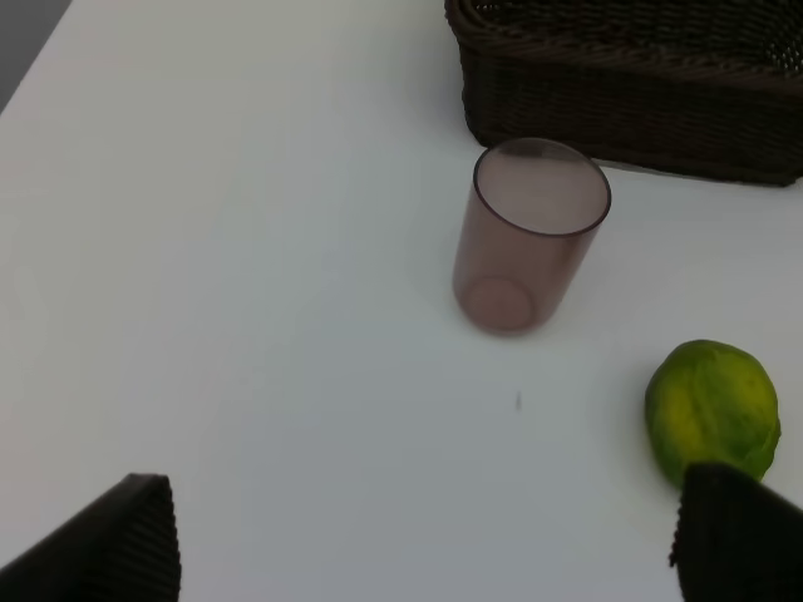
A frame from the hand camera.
the mauve cup located at (527,240) width	0.064 meters
the mauve cup located at (527,240) long side	0.109 meters
the mauve cup located at (527,240) → the green-yellow fruit located at (712,406) length	0.117 meters
